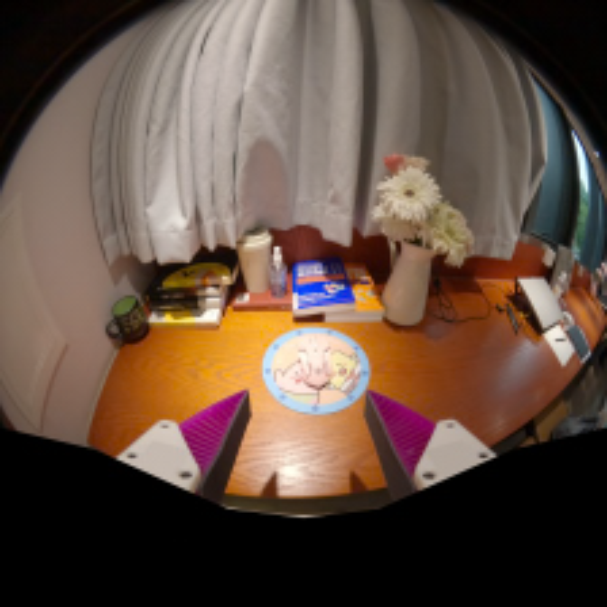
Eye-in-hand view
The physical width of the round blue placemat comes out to 21.6 centimetres.
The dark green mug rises 9.8 centimetres from the table.
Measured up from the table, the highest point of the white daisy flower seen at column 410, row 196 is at 35.9 centimetres.
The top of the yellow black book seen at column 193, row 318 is 2.8 centimetres above the table.
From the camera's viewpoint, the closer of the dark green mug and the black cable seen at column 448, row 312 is the dark green mug.
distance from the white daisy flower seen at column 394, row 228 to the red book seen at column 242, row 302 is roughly 40.4 centimetres
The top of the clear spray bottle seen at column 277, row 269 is 15.4 centimetres above the table.
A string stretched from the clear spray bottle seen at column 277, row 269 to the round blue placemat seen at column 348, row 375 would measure 29.0 centimetres.
